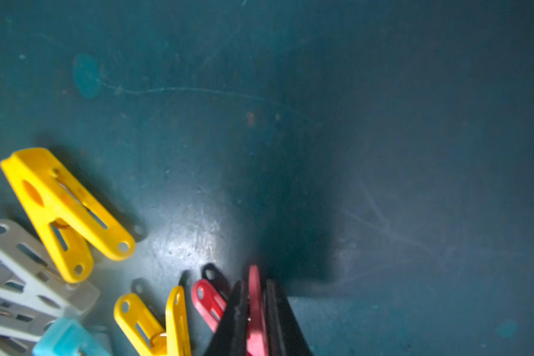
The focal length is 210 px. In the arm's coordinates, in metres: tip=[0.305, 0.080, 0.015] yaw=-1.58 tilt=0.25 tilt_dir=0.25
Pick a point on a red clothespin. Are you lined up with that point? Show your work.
Red clothespin: pixel (208, 301)
Spot straight below the gripper: (260, 297)
Offset right in the picture ≈ -0.025 m
Offset up in the picture ≈ -0.003 m
Picture right, in the arm's axes = (cos(yaw), sin(yaw)) = (cos(-1.58), sin(-1.58)) = (-0.009, -1.000)
Picture up, in the arm's axes = (-sin(yaw), cos(yaw)) = (1.000, -0.009)
Move = offset right · picture right + offset up · picture up = -0.025 · (-0.009, -1.000) + (-0.003) · (1.000, -0.009) = (-0.003, 0.025) m
New position = tip + move = (0.305, 0.080) + (-0.003, 0.025) = (0.302, 0.105) m
Distance to move = √((-0.003)² + 0.025²) = 0.025 m
Lined up (within 0.02 m)? 0.025 ≥ 0.02, so no
